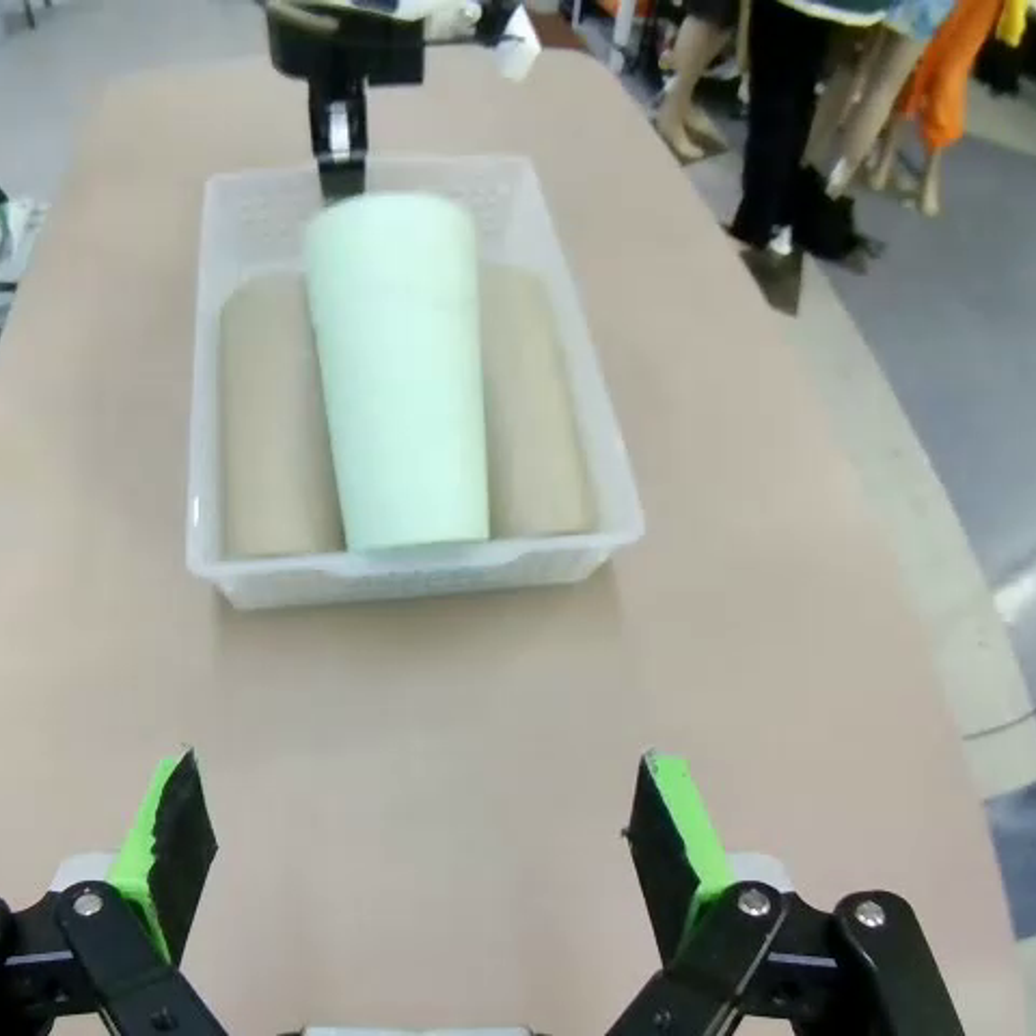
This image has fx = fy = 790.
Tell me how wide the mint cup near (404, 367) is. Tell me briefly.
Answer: About 7.2cm across.
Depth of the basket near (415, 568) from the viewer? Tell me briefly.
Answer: Approximately 34.8cm.
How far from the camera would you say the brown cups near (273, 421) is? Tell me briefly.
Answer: Maybe 37.0cm.
